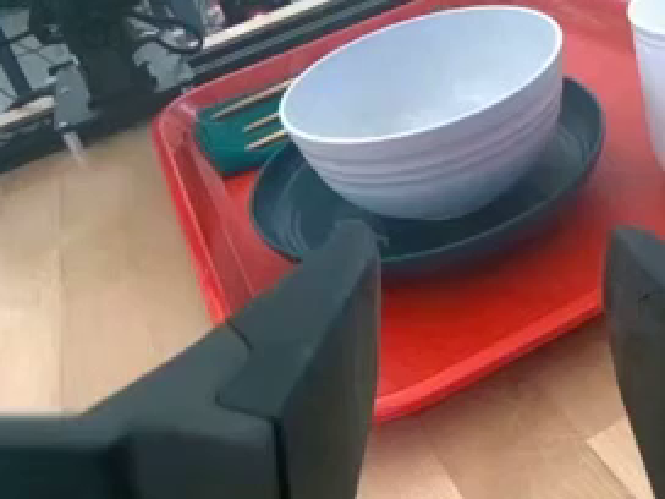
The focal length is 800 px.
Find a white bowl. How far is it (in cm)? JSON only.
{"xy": [380, 106], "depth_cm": 47.3}
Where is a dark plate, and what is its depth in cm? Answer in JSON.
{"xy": [299, 206], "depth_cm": 44.6}
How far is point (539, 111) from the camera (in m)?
0.371
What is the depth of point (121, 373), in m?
0.401
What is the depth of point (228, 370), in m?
0.066
